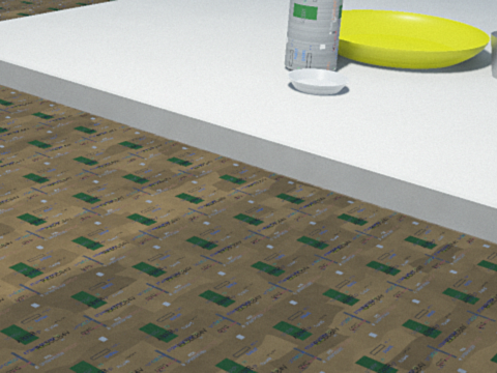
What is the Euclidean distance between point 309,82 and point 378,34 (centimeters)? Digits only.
25.2

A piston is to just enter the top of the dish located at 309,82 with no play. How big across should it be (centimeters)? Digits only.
5.7

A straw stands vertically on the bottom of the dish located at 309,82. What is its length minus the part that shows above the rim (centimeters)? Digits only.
0.8

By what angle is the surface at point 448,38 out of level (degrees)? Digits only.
35

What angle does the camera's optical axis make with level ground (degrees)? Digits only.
22

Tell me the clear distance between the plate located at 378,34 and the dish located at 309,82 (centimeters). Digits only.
6.9

